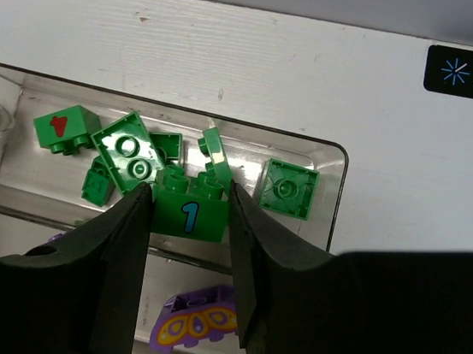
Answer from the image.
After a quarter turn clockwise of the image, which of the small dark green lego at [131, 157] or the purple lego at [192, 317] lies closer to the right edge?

The small dark green lego

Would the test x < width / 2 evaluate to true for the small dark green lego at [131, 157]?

Yes

